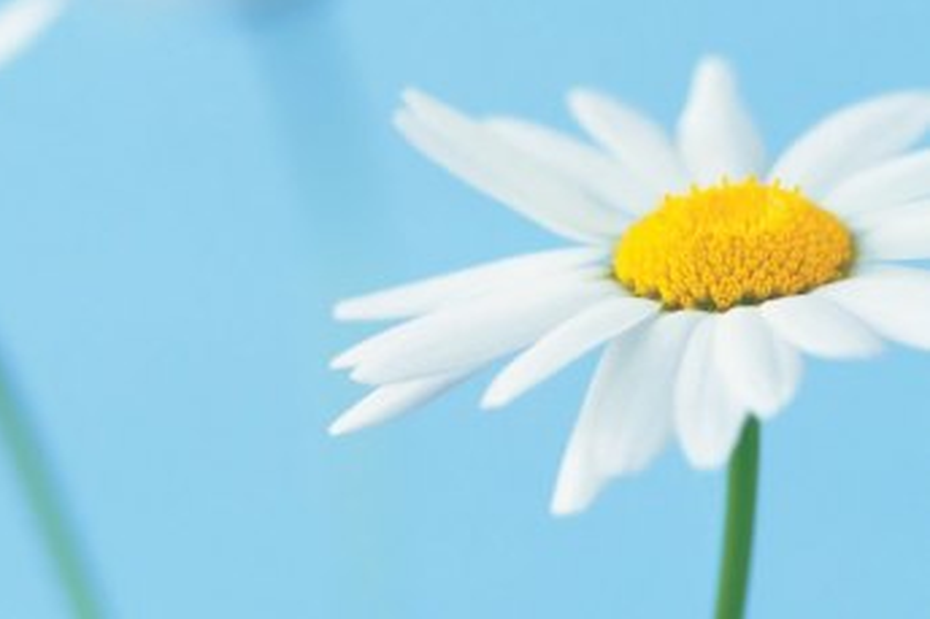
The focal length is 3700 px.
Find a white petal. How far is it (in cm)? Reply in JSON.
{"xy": [463, 285], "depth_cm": 23.4}
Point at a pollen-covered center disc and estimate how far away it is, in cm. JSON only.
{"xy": [733, 247], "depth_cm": 22.6}
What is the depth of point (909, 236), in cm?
23.2
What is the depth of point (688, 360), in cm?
21.4
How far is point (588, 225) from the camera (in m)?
0.246
